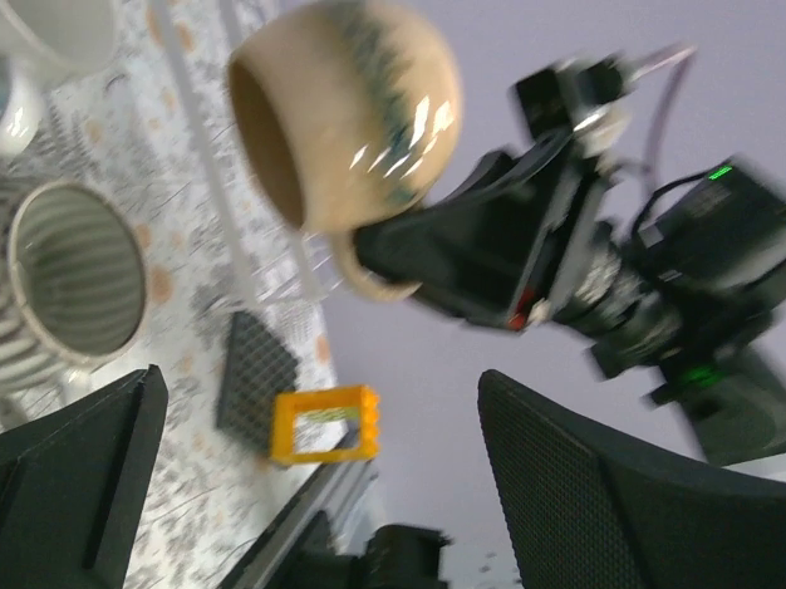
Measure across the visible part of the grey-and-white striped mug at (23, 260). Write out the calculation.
Real span ≈ 9.1 cm
Endpoints: (23, 185), (23, 388)
Apparent span = 388 - 185 = 203 px
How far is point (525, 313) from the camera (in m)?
0.257
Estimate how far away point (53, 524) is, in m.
0.089
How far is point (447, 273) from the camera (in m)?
0.252
